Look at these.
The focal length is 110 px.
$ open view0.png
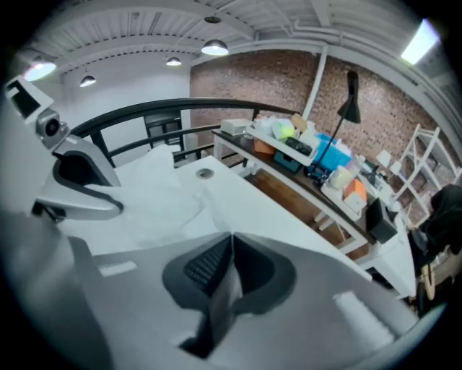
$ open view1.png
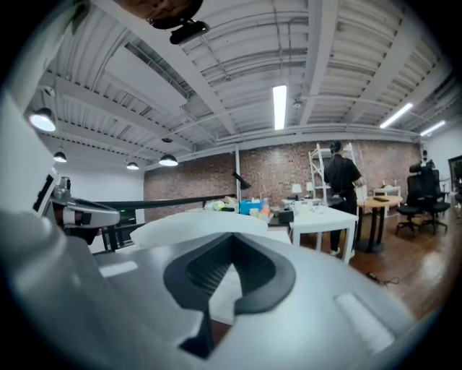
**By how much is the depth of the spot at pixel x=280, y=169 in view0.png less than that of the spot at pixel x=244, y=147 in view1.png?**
284 cm.

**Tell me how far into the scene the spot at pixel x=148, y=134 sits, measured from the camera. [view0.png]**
About 450 cm.

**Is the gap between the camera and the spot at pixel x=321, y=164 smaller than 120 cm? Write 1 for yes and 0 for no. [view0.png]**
1

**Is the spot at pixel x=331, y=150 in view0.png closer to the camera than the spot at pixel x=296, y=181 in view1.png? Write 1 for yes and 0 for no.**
1

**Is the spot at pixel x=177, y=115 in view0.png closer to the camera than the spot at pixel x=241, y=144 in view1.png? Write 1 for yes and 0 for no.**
0

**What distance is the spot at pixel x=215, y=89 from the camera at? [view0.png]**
About 334 cm.

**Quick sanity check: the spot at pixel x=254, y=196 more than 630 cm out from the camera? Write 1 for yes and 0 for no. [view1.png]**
0

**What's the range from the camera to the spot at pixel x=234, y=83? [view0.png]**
About 272 cm.

